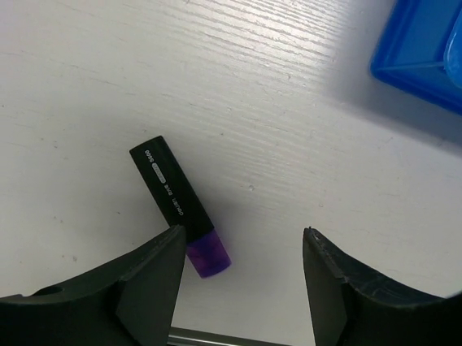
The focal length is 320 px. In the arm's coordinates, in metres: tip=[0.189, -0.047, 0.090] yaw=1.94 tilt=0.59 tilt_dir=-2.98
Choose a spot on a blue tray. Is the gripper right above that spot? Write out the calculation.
Blue tray: pixel (449, 52)
Spot straight below the gripper: (231, 186)
Error right in the image ≈ 0.085 m
Error up in the image ≈ 0.080 m
Image right, in the arm's axes = (cos(yaw), sin(yaw)) = (cos(1.94), sin(1.94)) = (-0.361, 0.933)
Image up, in the arm's axes = (-sin(yaw), cos(yaw)) = (-0.933, -0.361)
Move = error right * image right + error up * image up = 0.085 * (-0.361, 0.933) + 0.080 * (-0.933, -0.361) = (-0.105, 0.050) m
Target = tip + move = (0.189, -0.047) + (-0.105, 0.050) = (0.084, 0.003) m
Length of the move = sqrt((-0.105)^2 + 0.050^2) = 0.116 m
Lined up (within 0.02 m)? 0.116 >= 0.02, so no
